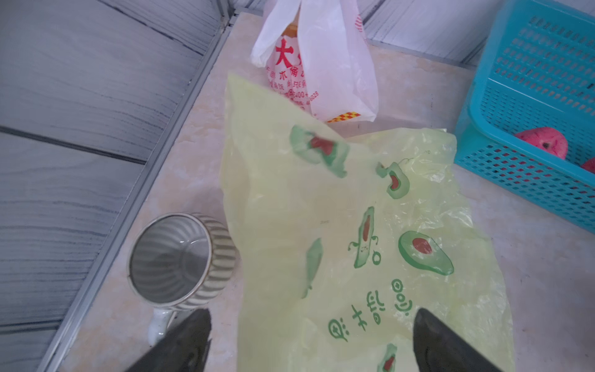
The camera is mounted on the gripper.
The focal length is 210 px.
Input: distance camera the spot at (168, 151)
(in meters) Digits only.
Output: 0.325
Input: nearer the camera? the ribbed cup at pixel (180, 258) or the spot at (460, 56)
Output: ribbed cup at pixel (180, 258)
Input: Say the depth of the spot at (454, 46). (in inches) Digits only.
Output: 15.2
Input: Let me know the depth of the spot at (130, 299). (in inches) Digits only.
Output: 10.2
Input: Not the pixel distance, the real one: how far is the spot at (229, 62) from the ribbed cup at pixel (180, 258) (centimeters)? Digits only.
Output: 32.8
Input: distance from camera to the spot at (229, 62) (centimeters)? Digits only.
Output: 38.3
